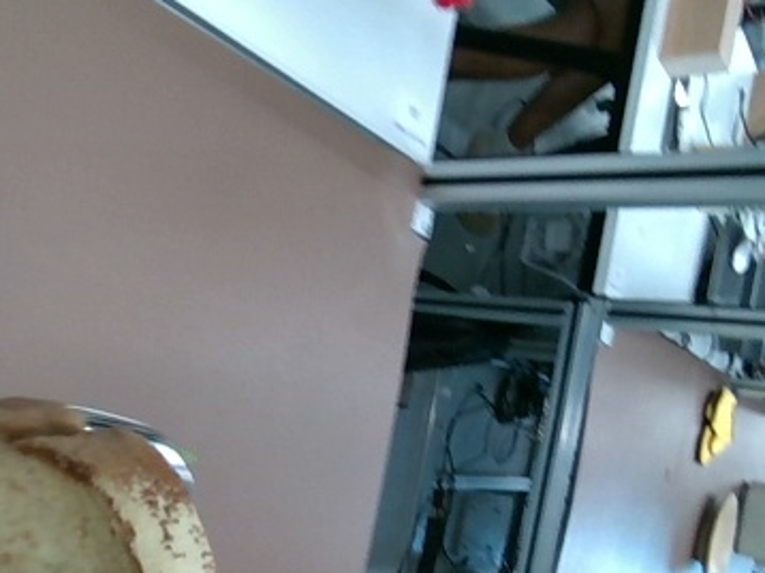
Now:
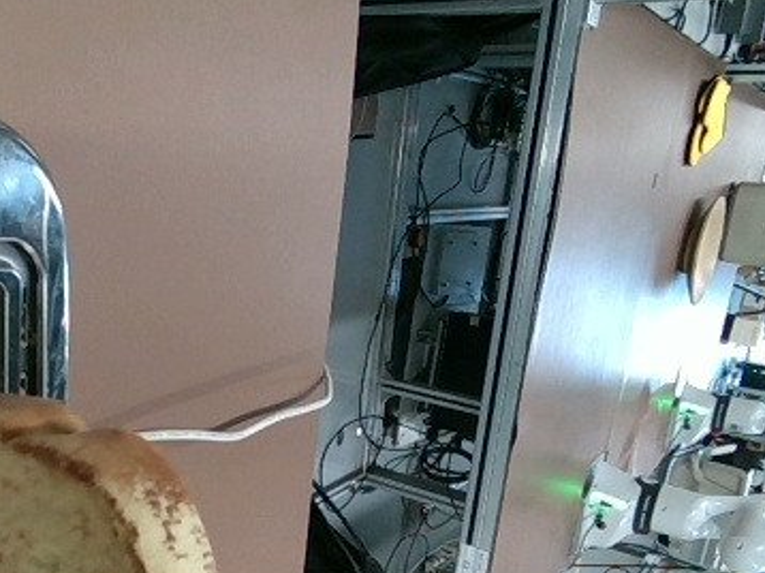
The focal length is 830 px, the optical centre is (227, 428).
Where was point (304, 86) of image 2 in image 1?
[358, 383]
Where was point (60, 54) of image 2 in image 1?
[172, 353]
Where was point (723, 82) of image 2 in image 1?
[728, 393]
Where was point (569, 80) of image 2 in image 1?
[586, 382]
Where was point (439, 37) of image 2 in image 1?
[472, 334]
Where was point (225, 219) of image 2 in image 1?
[282, 486]
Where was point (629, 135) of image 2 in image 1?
[641, 434]
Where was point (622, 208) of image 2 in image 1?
[636, 498]
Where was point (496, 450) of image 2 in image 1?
out of view
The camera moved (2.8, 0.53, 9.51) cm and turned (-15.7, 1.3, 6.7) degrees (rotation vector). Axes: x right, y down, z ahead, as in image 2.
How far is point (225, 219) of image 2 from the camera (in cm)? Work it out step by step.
Match in image 1: (282, 486)
Lens distortion: small
Without the rotation = (282, 486) rotated by (15.7, -1.3, -6.7) degrees = (257, 251)
Parallax in x = 257 - 225 = 32 px
Pixels from centre = 257 - 227 = 30 px
Depth = (focal length · move right - pixels from centre · move ahead) / parallax = (830 · 2.8 - 30 · 9.51) / 32 = (2324 - 285.3) / 32 = 2038.7 / 32 = 63.7 cm
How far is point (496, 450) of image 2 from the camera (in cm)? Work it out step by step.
Match in image 1: out of view, so can't triangulate
Estimated depth ≈ 138.7 cm
